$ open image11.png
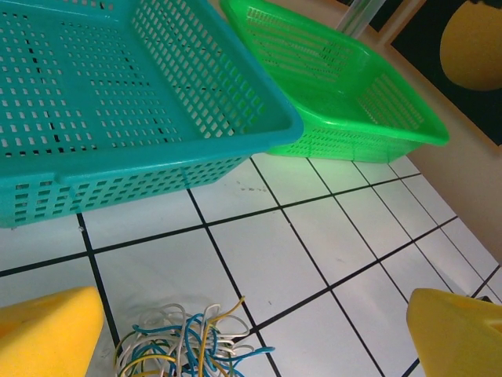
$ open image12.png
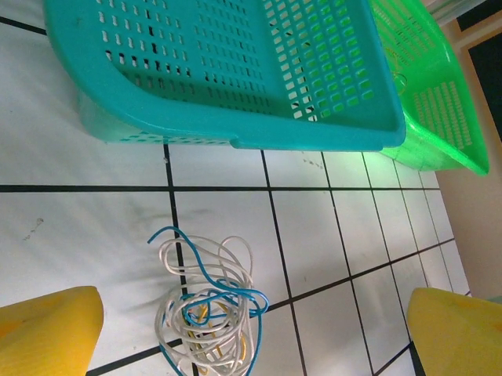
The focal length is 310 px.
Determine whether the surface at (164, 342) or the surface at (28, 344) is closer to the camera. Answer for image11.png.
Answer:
surface at (28, 344)
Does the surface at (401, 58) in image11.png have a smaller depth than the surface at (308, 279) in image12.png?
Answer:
No.
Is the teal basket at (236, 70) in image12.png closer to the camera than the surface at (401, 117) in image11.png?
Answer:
Yes.
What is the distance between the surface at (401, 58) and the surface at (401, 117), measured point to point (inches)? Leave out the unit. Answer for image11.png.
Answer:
7.7
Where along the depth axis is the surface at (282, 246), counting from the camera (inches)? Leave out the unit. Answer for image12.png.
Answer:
11.0
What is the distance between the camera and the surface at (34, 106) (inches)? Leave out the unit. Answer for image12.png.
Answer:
6.9
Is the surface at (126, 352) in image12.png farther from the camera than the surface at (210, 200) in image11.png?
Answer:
No.
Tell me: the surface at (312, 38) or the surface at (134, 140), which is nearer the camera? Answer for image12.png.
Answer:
surface at (134, 140)
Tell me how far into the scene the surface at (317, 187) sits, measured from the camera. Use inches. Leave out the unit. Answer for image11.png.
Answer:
16.1
